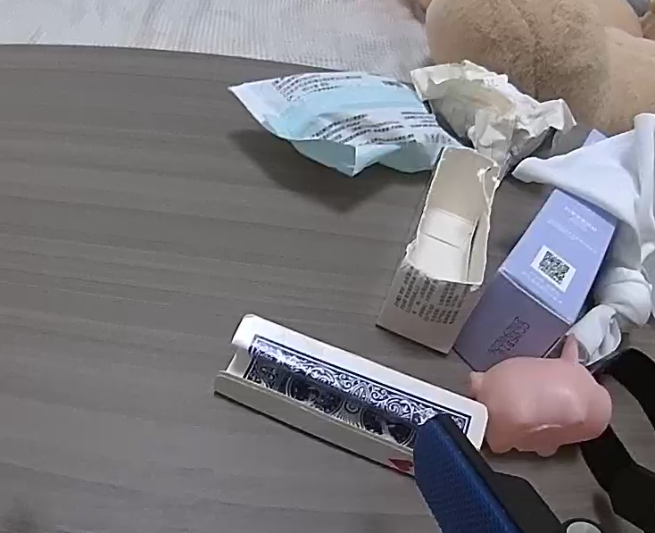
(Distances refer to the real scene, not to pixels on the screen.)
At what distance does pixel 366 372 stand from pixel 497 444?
0.052 m

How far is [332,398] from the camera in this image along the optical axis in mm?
164

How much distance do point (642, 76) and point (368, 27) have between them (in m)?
0.342

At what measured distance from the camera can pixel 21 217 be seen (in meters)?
0.200

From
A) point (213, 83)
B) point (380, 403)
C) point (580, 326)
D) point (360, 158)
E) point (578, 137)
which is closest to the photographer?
point (380, 403)

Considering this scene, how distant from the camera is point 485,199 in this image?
209 millimetres

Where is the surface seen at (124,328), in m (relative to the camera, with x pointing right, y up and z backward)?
(-0.069, -0.022, -0.177)

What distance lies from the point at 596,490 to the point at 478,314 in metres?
0.082

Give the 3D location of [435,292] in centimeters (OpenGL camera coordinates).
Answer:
(3.6, -0.8, -17.7)

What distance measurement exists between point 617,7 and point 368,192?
0.762m

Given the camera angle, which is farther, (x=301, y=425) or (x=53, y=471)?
(x=301, y=425)

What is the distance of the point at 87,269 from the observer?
0.190 metres

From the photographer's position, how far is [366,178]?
0.855 feet

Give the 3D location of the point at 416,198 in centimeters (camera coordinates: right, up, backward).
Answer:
(4.3, 3.2, -25.9)

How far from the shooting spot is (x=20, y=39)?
1.574 feet

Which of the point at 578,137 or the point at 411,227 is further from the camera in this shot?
the point at 578,137

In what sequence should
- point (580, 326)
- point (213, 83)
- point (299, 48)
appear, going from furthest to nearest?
point (299, 48) > point (213, 83) > point (580, 326)

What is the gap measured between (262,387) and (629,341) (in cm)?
17.5

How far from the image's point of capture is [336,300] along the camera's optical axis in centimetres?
20.7

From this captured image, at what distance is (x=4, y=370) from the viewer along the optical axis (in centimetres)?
15.4

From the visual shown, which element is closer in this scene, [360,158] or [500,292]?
[500,292]

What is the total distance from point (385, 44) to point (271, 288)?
502mm

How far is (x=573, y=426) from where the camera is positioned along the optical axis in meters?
0.160
